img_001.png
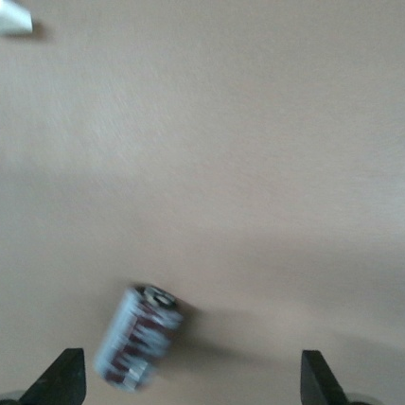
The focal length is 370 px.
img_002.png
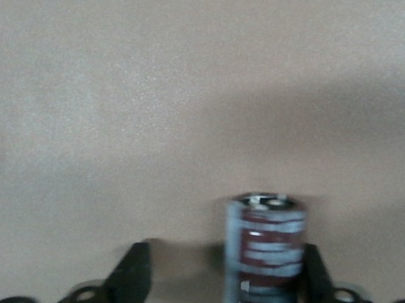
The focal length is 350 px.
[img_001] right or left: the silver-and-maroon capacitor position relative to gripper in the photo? left
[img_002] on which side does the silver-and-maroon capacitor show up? right
